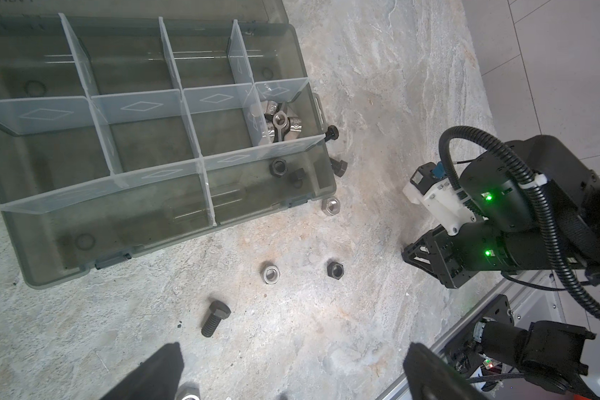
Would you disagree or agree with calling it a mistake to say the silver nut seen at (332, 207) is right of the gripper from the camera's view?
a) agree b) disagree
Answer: b)
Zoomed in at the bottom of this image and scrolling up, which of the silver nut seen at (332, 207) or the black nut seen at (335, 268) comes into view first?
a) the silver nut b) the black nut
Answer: b)
